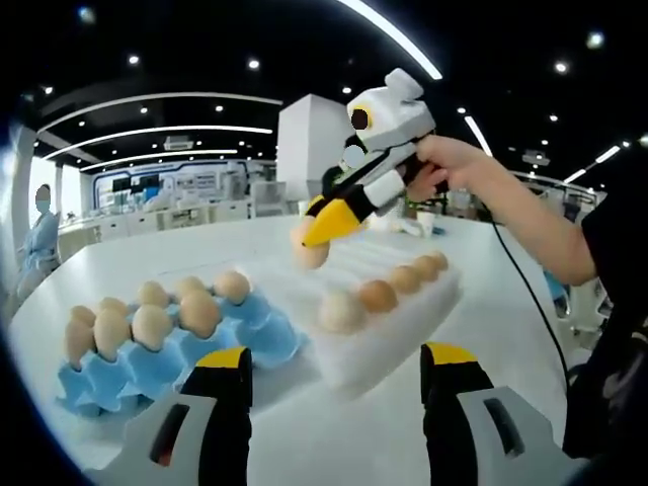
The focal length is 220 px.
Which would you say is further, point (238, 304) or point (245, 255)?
point (245, 255)

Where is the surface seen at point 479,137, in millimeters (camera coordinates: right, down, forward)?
(3441, -2578, 3614)

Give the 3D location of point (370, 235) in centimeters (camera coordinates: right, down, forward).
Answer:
(13.0, -4.3, 71.2)

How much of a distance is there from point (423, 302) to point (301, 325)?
13.5 centimetres

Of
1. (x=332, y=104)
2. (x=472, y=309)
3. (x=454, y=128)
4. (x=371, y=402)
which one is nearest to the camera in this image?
(x=371, y=402)

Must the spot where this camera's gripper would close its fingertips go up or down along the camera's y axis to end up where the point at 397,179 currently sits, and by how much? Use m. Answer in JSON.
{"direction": "up", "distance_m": 0.108}

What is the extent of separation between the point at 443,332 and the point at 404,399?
107 millimetres

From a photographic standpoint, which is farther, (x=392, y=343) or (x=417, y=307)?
(x=417, y=307)

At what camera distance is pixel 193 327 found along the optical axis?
14.2cm

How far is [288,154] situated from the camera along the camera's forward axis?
364.0cm

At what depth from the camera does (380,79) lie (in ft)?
8.863

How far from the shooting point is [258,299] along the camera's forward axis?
21.4 centimetres

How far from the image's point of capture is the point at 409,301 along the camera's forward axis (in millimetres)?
216

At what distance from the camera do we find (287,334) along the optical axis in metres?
0.166

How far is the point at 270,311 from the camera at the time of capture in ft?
0.634

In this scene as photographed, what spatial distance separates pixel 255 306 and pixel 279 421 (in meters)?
0.123

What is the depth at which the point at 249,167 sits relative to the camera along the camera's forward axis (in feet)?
18.397

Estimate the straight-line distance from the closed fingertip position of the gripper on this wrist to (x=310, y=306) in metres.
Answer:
0.084

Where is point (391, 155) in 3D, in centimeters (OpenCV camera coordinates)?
(5.8, -8.9, 18.7)

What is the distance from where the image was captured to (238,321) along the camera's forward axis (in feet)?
0.532

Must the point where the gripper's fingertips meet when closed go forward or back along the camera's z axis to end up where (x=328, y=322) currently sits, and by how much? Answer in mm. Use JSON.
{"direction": "forward", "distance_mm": 47}

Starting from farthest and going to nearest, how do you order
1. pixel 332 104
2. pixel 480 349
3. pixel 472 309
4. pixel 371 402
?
1. pixel 332 104
2. pixel 472 309
3. pixel 480 349
4. pixel 371 402

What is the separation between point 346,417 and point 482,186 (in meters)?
0.255

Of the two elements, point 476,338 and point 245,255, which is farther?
point 245,255

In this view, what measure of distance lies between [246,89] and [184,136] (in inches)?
119.55

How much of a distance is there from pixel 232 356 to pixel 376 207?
154mm

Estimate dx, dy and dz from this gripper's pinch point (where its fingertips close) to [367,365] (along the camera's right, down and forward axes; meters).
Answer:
(0.032, 0.045, 0.032)
